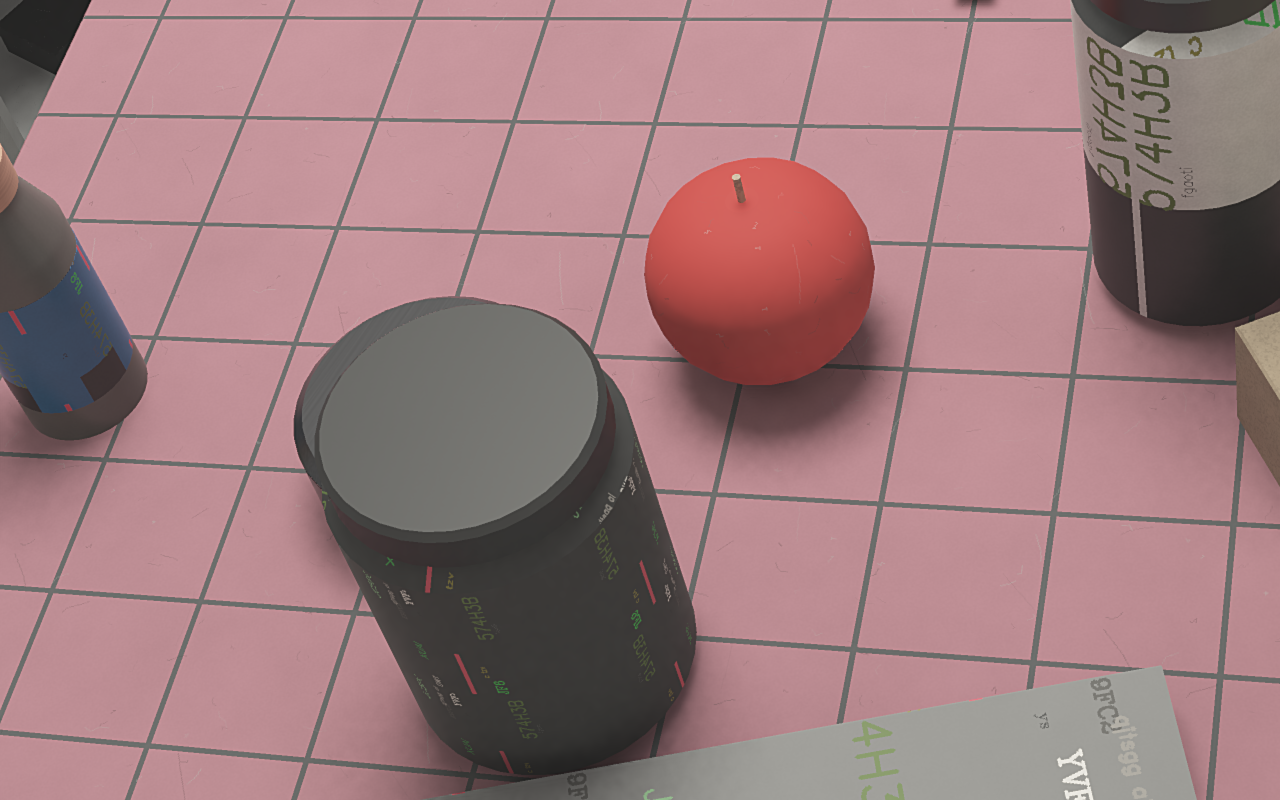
Tell me the distance from the viewpoint to the surface at (727, 190). Write numbers in words.
seven hundred seventy-two millimetres
Could you estimate how far the jar near (507, 537) is from the camera? Write numbers in words.
six hundred forty-seven millimetres
What's the 3D distance the jar near (507, 537) to the surface at (1111, 721)? Write numbers in words.
one hundred seventy-three millimetres
For this image, is the surface at (1250, 476) less than 500 millimetres away from the camera? Answer yes or no.
no
what depth is the surface at (47, 347) at
Write numbers in words.
eight hundred fifteen millimetres
Check whether the distance from the camera to the surface at (425, 438) exceeds 1500 millimetres. Answer yes or no.
no
I want the depth gap: how far behind the surface at (1111, 721) is the surface at (309, 495)? Write numbers in words.
one hundred thirty millimetres
Guess how far the surface at (1058, 133) is from the lens. Write numbers in words.
eight hundred forty-nine millimetres
